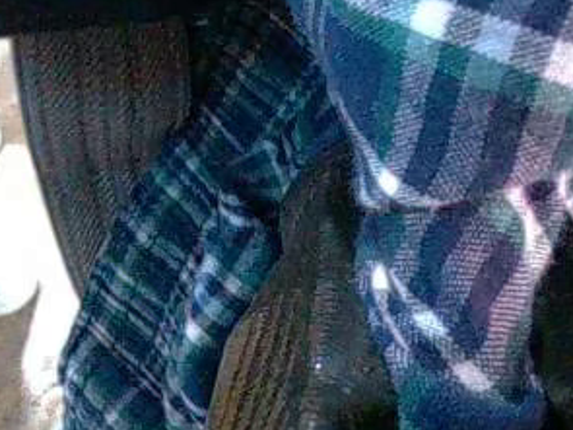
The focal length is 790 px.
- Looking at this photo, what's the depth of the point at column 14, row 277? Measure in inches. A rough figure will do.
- The point at column 14, row 277 sits about 35 inches away.
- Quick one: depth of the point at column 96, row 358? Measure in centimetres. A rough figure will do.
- I'd estimate 13 centimetres.
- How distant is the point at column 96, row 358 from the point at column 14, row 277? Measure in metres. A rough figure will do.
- Looks like 0.81 metres.
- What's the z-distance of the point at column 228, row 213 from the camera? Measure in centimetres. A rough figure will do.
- The depth is 11 centimetres.
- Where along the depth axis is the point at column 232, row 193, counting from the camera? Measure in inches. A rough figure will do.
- 4 inches, roughly.
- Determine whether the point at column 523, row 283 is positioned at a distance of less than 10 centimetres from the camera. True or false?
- True.
